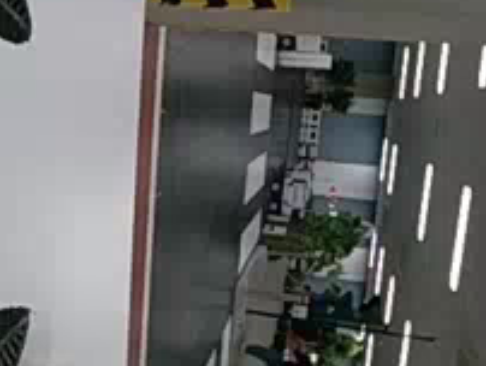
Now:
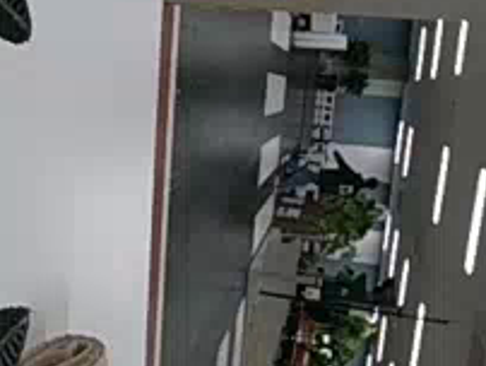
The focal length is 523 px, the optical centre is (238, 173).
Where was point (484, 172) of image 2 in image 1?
[467, 190]
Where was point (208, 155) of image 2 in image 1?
[192, 174]
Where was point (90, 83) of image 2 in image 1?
[72, 114]
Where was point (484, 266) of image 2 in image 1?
[468, 283]
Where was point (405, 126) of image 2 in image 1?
[389, 144]
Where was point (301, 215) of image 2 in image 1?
[288, 233]
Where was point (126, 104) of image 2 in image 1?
[107, 134]
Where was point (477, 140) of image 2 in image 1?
[460, 158]
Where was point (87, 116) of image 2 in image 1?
[69, 147]
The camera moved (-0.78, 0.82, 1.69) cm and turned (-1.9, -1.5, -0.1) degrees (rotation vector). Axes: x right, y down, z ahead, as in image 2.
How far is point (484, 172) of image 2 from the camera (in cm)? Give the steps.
Same point in image 1: (467, 190)
Lens distortion: small
Corrected for the turn = (467, 190) rotated by (1.9, 1.5, 0.1) degrees = (483, 173)
Parallax in x = 483 − 484 = -1 px, too small to triangulate
Depth ≈ 604.8 cm
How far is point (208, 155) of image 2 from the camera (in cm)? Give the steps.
Same point in image 1: (192, 174)
Lens distortion: small
Corrected for the turn = (192, 174) rotated by (1.9, 1.5, 0.1) degrees = (206, 157)
Parallax in x = 206 − 208 = -2 px, too small to triangulate
Depth ≈ 418.4 cm
